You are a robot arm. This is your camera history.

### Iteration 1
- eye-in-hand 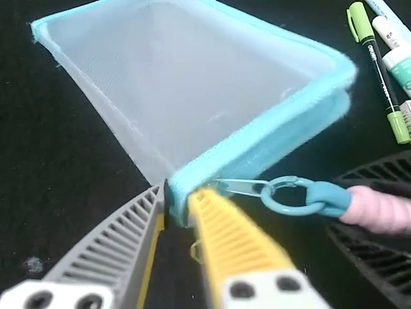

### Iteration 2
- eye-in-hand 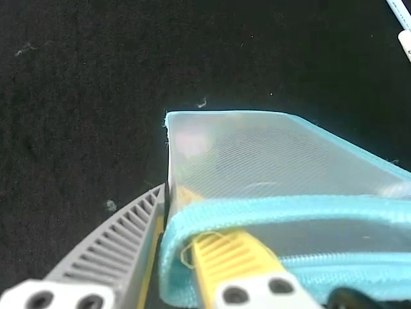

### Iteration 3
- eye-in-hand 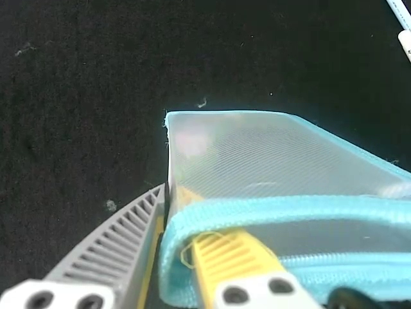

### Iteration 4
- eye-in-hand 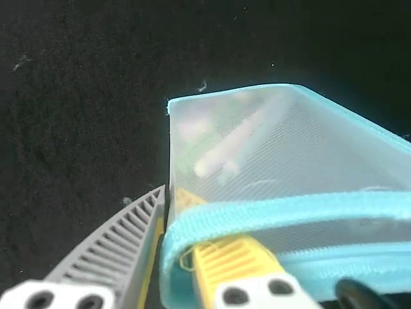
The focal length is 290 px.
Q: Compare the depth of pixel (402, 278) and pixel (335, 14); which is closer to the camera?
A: Looks like pixel (402, 278).
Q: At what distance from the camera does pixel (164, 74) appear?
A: Maybe 28.8 cm.
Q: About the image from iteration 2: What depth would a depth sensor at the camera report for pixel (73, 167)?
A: Somewhere near 26.6 cm.
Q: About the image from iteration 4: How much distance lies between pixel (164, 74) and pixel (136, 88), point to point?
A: It's about 3.0 cm.
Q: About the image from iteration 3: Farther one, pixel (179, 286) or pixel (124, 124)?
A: Pixel (124, 124), I'd say.
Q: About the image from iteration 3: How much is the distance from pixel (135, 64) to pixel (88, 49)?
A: About 4.6 cm apart.
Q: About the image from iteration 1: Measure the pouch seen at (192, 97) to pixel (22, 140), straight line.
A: ~13.9 cm
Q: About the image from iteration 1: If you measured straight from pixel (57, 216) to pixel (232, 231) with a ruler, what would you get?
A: I get 15.8 cm.
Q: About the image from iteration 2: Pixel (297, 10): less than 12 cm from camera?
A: no
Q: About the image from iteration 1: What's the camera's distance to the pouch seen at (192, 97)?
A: I'd estimate 21.8 cm.
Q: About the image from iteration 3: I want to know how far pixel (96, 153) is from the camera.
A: It's roughly 26.2 cm from the lens.
